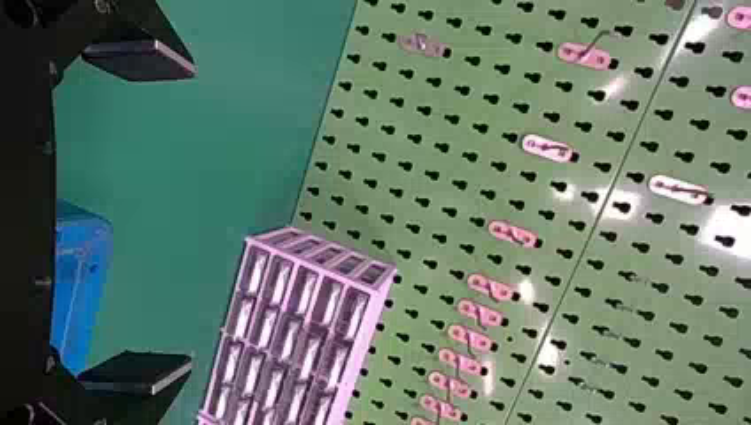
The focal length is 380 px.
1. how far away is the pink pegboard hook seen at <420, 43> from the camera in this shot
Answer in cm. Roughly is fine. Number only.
64
